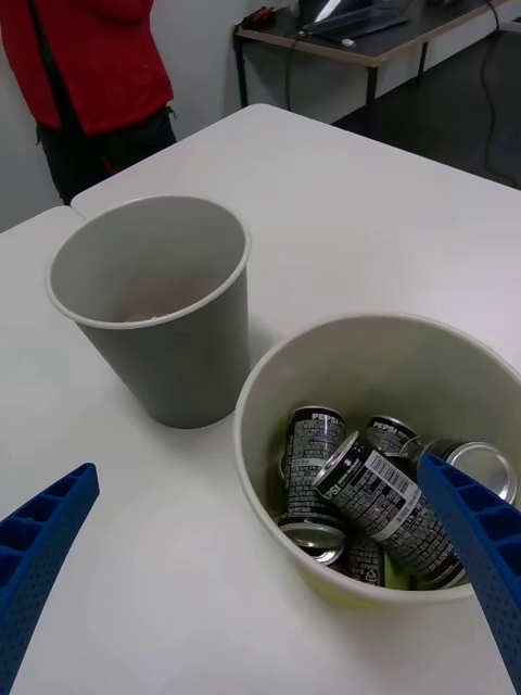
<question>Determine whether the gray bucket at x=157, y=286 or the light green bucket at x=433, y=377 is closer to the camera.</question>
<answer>light green bucket</answer>
